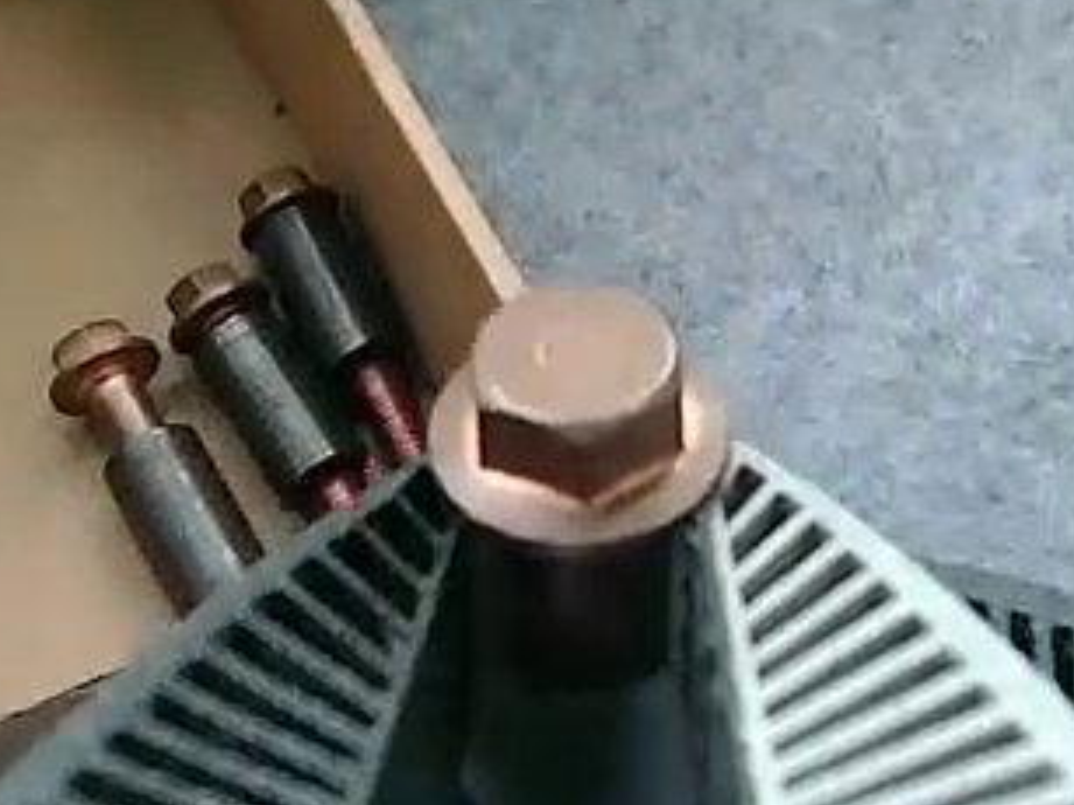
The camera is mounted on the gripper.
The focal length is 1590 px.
What's the overall length of the copper bolt at pixel <106, 369> (m)? Format: JSON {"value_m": 0.023}
How wide does the hand have to open to take the copper bolt at pixel <106, 369> (m)? Format: JSON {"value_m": 0.016}
